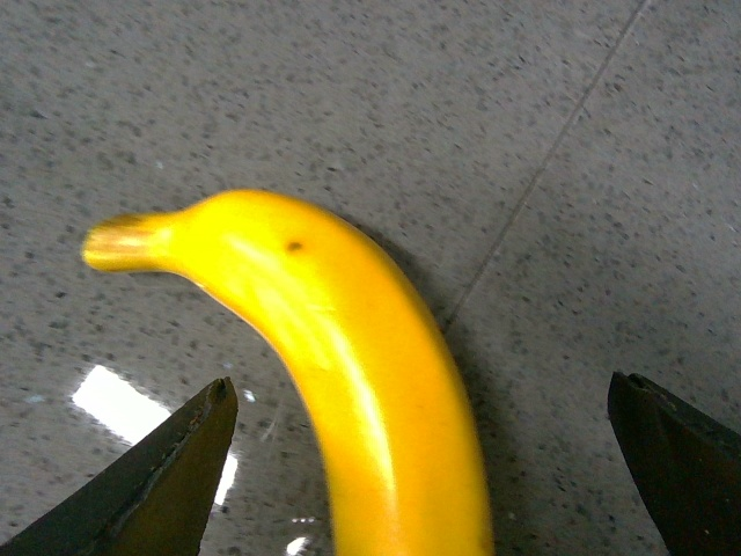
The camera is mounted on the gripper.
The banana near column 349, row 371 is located 0.014 metres from the end effector's fingertips.
